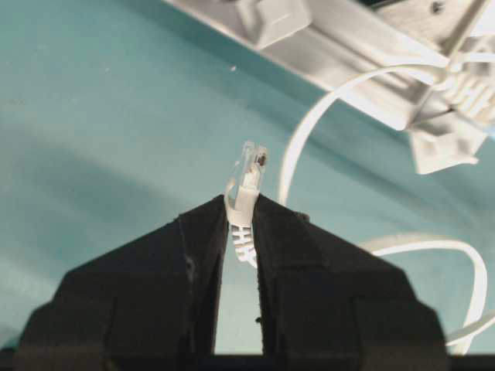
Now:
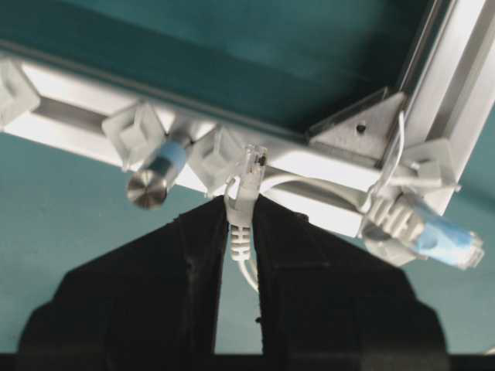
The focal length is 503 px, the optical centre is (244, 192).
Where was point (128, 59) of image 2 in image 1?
out of view
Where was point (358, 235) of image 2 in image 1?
[406, 129]
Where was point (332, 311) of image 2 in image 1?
on the gripper
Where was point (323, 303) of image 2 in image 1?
on the gripper
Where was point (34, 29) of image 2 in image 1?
out of view
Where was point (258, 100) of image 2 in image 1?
out of view
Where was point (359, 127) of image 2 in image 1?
[435, 3]
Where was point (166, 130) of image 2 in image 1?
out of view
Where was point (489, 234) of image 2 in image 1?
out of view
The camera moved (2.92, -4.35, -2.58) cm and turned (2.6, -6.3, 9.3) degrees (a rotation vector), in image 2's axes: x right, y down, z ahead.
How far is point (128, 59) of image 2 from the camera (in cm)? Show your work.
In image 1: out of view, so can't triangulate
Estimated depth: about 21.7 cm
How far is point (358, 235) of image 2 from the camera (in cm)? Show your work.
In image 1: (406, 129)
Lens distortion: small
With the camera's turn undone = (406, 129) rotated by (-2.6, 6.3, -9.3) degrees = (457, 119)
Shift in y = 119 - 235 = -116 px
Pixels from centre = 119 - 192 = -73 px
Depth = (focal length * move down - pixels from centre * move ahead) / shift = (503 * (-4.35) - (-73) * (-2.58)) / (-116) = (-2188.05 - 188.34) / (-116) = -2376.39 / (-116) = 20.5 cm
